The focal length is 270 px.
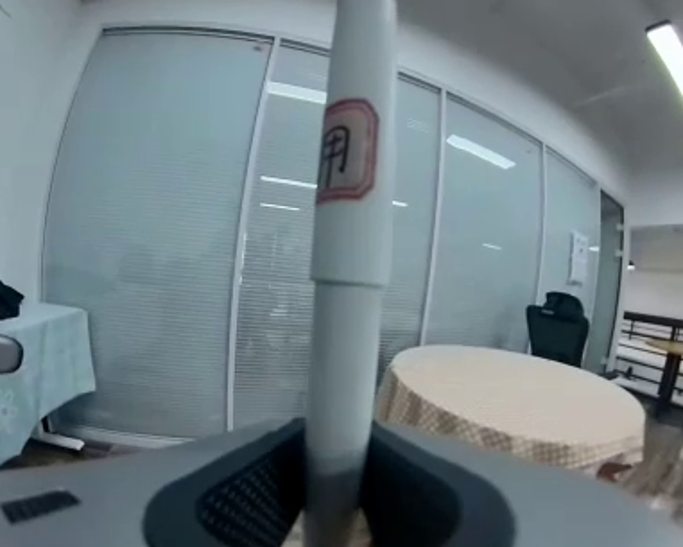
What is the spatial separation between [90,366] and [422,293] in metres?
1.873

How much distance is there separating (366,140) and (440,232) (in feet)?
5.414

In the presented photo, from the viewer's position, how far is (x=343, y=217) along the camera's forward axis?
72mm

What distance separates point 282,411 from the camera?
54.47 inches

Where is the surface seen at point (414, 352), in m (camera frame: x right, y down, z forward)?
(0.344, 0.367, 1.215)

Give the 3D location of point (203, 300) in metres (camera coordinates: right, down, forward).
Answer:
(-0.680, 0.129, 1.245)

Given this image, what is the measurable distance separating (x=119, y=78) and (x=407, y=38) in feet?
5.787

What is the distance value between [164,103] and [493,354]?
2.136m

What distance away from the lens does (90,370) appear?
1028mm

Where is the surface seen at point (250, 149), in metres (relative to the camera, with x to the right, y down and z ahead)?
(-0.457, -0.627, 1.269)

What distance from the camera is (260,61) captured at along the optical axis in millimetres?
1251

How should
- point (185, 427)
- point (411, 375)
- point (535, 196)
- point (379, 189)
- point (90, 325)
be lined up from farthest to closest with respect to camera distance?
point (535, 196), point (185, 427), point (90, 325), point (411, 375), point (379, 189)

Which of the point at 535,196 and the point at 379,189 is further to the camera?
the point at 535,196

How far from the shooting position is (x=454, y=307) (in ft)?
5.416

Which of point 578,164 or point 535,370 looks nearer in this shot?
point 535,370

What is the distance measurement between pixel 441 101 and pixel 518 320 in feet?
5.455

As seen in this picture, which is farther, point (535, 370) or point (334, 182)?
point (535, 370)

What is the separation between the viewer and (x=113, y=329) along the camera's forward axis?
1.108 metres

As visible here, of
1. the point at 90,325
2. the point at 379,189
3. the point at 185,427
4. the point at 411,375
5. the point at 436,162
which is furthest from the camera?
the point at 436,162

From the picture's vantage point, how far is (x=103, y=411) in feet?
3.558

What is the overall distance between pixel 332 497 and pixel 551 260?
258.2cm

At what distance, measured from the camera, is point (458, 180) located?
162.9 centimetres

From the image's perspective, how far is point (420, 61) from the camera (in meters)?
1.518
